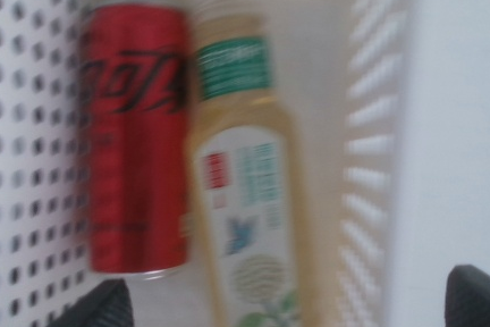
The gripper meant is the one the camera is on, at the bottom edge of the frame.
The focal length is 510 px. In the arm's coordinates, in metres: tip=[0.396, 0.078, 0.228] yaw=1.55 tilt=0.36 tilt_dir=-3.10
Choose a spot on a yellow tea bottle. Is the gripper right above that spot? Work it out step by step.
Yellow tea bottle: at (250, 214)
Where the gripper would land: (293, 243)
Error right in the picture ≈ -0.020 m
Error up in the picture ≈ 0.016 m
Picture right, in the arm's axes = (cos(yaw), sin(yaw)) = (cos(1.55), sin(1.55)) = (0.021, 1.000)
Picture up, in the arm's axes = (-sin(yaw), cos(yaw)) = (-1.000, 0.021)
Move = error right × picture right + error up × picture up = -0.020 × (0.021, 1.000) + 0.016 × (-1.000, 0.021) = (-0.016, -0.020) m
Goal = tip + move = (0.396, 0.078) + (-0.016, -0.020) = (0.380, 0.058) m
Distance to move = √((-0.016)² + (-0.020)²) = 0.026 m
Lined up (within 0.02 m)? 0.026 ≥ 0.02, so no
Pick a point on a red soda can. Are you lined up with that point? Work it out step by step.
Red soda can: at (135, 147)
Where the gripper would land: (293, 243)
Error right in the picture ≈ -0.074 m
Error up in the picture ≈ 0.048 m
Picture right, in the arm's axes = (cos(yaw), sin(yaw)) = (cos(1.55), sin(1.55)) = (0.021, 1.000)
Picture up, in the arm's axes = (-sin(yaw), cos(yaw)) = (-1.000, 0.021)
Move = error right × picture right + error up × picture up = -0.074 × (0.021, 1.000) + 0.048 × (-1.000, 0.021) = (-0.050, -0.073) m
Goal = tip + move = (0.396, 0.078) + (-0.050, -0.073) = (0.346, 0.005) m
Distance to move = √((-0.050)² + (-0.073)²) = 0.088 m
Lined up (within 0.02 m)? 0.088 ≥ 0.02, so no
